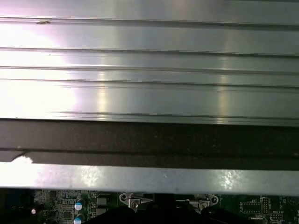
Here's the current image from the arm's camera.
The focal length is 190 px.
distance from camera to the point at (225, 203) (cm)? 19.2 cm
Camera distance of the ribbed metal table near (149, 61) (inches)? 9.1 in
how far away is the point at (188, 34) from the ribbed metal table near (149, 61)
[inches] 2.3 in
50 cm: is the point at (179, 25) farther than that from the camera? no
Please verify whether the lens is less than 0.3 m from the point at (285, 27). yes
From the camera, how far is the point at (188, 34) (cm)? 22.8 cm
